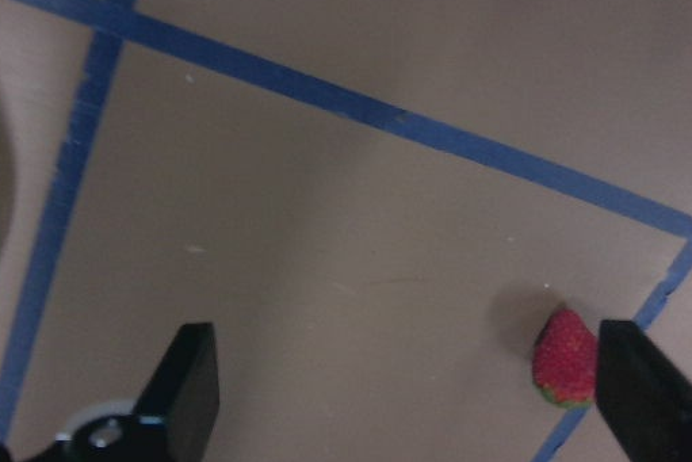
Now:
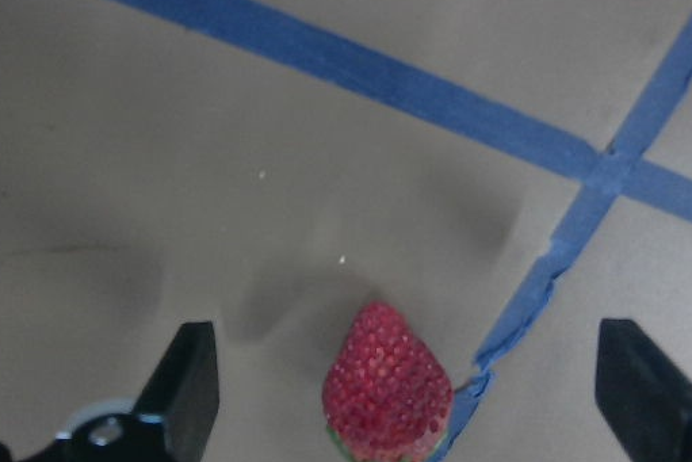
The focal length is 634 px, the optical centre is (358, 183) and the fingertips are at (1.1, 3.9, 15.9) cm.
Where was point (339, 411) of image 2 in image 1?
[549, 370]
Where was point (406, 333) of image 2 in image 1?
[584, 327]
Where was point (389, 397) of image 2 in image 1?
[581, 363]
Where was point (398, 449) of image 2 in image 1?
[585, 393]
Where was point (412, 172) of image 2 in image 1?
[591, 235]
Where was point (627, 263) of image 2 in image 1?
out of view
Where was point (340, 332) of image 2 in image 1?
[539, 327]
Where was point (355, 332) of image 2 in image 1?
[555, 326]
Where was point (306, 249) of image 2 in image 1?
[528, 279]
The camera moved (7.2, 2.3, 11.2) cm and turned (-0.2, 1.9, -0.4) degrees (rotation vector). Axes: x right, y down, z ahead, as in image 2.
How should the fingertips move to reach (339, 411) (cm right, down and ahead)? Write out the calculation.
Same point in image 1: (549, 370)
Lens distortion: small
With the camera's turn undone = (549, 370) rotated by (0.2, -1.9, 0.4) degrees = (525, 367)
Parallax in x = 525 - 339 = 186 px
Pixels from centre = 525 - 358 = 167 px
Depth = (focal length * move right - pixels from centre * move ahead) / parallax = (634 * 7.2 - 167 * 11.2) / 186 = (4564.8 - 1870.4) / 186 = 2694.4 / 186 = 14.5 cm
Right of the camera = (x - centre x) * depth / focal length = (339 - 358) * 14.5 / 634 = -0.4 cm
Down from the camera = (y - centre y) * depth / focal length = (411 - 183) * 14.5 / 634 = 5.2 cm
From the fingertips = (right, down, depth) - fingertips = (-0.4, 5.2, 14.5) - (1.1, 3.9, 15.9) = (-1.5, 1.3, -1.4) cm
Between the fingers? maybe
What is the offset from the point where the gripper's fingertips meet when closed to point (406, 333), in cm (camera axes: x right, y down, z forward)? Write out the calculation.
Same point in image 1: (584, 327)
Lens distortion: small
With the camera's turn undone = (584, 327) rotated by (0.2, -1.9, 0.4) degrees = (559, 325)
Parallax in x = 559 - 406 = 153 px
Pixels from centre = 559 - 358 = 201 px
Depth = (focal length * move right - pixels from centre * move ahead) / parallax = (634 * 7.2 - 201 * 11.2) / 153 = (4564.8 - 2251.2) / 153 = 2313.6 / 153 = 15.1 cm
Right of the camera = (x - centre x) * depth / focal length = (406 - 358) * 15.1 / 634 = 1.1 cm
Down from the camera = (y - centre y) * depth / focal length = (333 - 183) * 15.1 / 634 = 3.6 cm
From the fingertips = (right, down, depth) - fingertips = (1.1, 3.6, 15.1) - (1.1, 3.9, 15.9) = (0.0, -0.3, -0.8) cm
Between the fingers? yes
